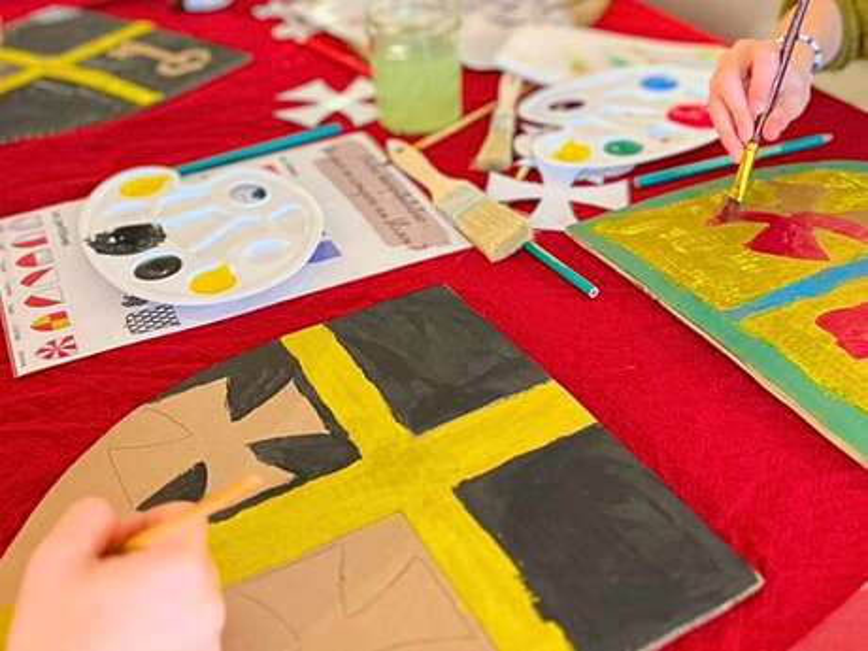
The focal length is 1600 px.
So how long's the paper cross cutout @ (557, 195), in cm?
10.1 centimetres
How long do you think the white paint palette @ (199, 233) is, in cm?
16.6 centimetres
